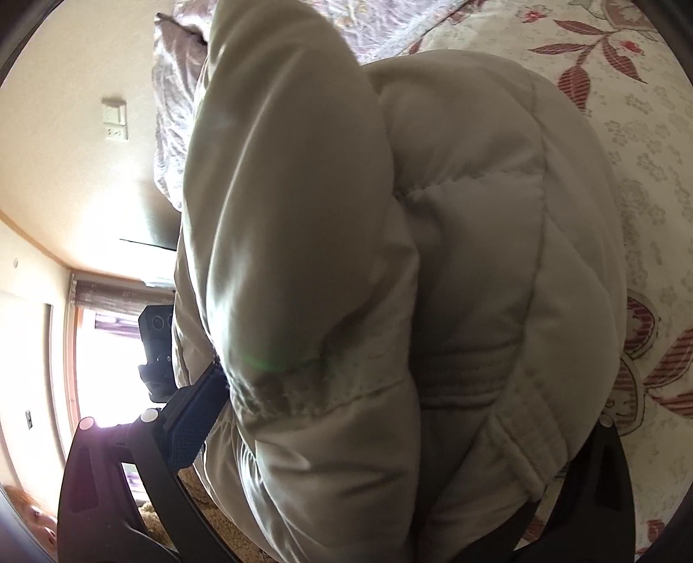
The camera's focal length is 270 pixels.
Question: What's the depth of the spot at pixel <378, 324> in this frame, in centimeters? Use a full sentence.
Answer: The range from the camera to the spot at pixel <378, 324> is 6.2cm.

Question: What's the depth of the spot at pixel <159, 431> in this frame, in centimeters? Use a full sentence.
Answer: The range from the camera to the spot at pixel <159, 431> is 6.3cm.

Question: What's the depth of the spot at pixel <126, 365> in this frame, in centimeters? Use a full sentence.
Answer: The range from the camera to the spot at pixel <126, 365> is 249.8cm.

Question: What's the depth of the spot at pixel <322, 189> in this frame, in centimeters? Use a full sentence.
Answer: The range from the camera to the spot at pixel <322, 189> is 5.6cm.

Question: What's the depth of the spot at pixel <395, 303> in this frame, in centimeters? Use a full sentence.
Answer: The range from the camera to the spot at pixel <395, 303> is 6.3cm.

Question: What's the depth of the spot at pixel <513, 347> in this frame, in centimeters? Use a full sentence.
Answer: The range from the camera to the spot at pixel <513, 347> is 6.1cm.

